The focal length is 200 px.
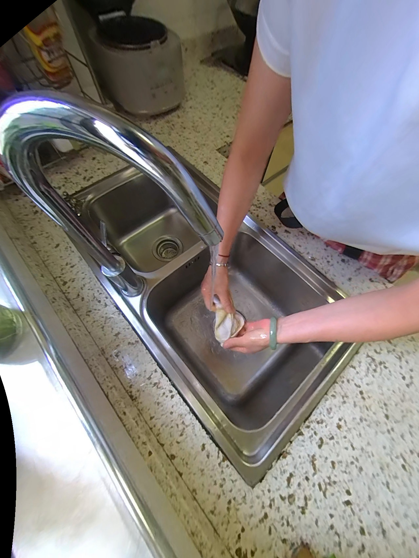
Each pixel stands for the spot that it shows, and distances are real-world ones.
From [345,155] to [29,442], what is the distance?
498 millimetres

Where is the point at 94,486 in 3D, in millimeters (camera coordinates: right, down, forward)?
(-133, 242, 229)

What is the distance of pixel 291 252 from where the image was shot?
49.2cm

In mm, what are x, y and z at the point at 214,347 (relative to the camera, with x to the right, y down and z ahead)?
(16, 207, 593)

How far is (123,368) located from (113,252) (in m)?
0.227

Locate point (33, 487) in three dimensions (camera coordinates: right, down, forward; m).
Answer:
(-0.202, 0.240, 0.226)

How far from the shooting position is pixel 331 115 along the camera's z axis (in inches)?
8.10

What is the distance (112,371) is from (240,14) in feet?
4.423

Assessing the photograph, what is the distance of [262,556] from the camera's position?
0.283m

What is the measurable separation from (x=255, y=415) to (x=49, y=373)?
447 mm

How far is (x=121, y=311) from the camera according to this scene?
418mm

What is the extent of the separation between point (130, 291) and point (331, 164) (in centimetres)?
40.9

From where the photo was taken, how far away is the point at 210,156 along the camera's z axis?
626 mm

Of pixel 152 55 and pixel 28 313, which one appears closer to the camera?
pixel 28 313

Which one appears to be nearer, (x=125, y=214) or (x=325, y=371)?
(x=325, y=371)

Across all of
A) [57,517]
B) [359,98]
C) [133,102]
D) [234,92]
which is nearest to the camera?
[359,98]

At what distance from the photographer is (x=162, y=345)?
1.321 ft

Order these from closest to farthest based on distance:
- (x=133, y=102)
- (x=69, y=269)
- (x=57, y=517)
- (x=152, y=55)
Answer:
(x=57, y=517), (x=69, y=269), (x=152, y=55), (x=133, y=102)

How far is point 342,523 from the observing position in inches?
11.82

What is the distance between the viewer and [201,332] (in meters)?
0.605

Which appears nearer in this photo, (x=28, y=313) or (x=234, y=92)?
(x=28, y=313)

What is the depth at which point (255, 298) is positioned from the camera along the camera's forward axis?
652 mm
